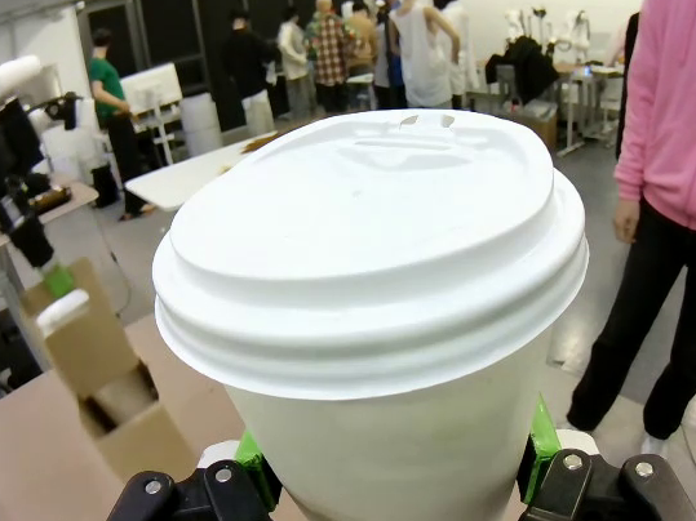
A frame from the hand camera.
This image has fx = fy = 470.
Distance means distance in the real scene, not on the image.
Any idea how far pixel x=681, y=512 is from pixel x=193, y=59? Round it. 22 feet
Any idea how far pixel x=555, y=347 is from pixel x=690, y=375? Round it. 3 feet
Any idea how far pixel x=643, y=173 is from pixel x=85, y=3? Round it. 20 feet
